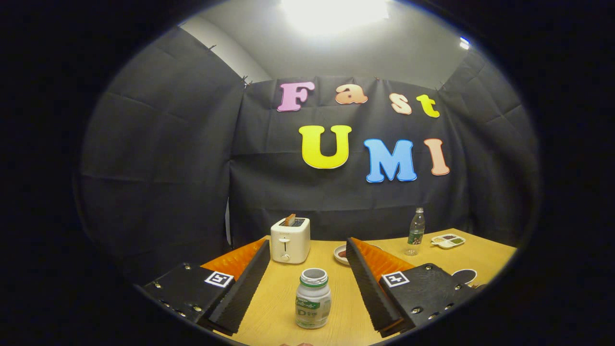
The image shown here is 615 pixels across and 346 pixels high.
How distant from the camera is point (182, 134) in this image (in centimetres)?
55.3

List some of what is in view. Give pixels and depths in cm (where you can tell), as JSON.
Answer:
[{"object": "small white juice bottle", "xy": [312, 298]}, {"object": "white toaster", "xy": [290, 239], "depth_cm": 46.8}, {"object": "small plate", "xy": [341, 253], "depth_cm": 55.4}, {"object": "clear water bottle", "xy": [415, 231]}, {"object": "divided white dish", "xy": [447, 240]}, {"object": "wooden table", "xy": [274, 298]}]

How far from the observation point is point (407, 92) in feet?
3.121

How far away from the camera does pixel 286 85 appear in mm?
1012

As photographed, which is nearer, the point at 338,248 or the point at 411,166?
the point at 338,248

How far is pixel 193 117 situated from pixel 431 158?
1.475 metres

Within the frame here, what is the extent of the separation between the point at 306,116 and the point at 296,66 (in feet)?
6.283

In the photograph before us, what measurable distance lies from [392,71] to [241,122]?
235.8 centimetres

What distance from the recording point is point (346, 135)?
89.6 cm

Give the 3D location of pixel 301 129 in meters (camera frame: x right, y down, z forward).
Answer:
(-0.069, -0.346, 0.916)

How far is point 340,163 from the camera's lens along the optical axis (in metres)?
0.869

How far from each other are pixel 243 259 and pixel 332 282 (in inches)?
15.37

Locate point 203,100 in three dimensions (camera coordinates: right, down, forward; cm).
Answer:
(-64.5, -53.6, 64.3)

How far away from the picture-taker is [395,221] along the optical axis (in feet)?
2.604

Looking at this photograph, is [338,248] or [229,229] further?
[229,229]

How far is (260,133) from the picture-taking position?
92.6 centimetres

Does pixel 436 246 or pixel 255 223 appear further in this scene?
pixel 255 223

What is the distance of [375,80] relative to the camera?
3.248 ft
